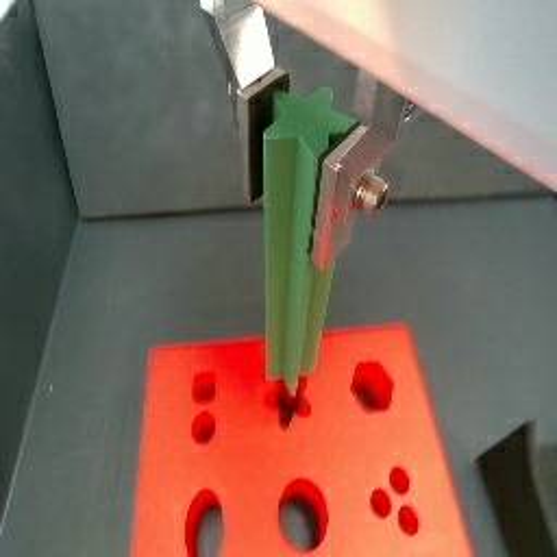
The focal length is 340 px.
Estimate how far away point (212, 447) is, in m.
0.257
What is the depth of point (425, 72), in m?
0.071
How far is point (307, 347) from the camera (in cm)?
19.4
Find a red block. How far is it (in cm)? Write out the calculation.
Pixel: (362, 447)
Endpoints: (142, 441), (440, 441)
Apparent size = 440 - 142 = 298 px
Physical size ~ 23.0 cm
Distance = focal length * physical size / apparent size = 340 * 23.0 / 298 = 26.2 cm
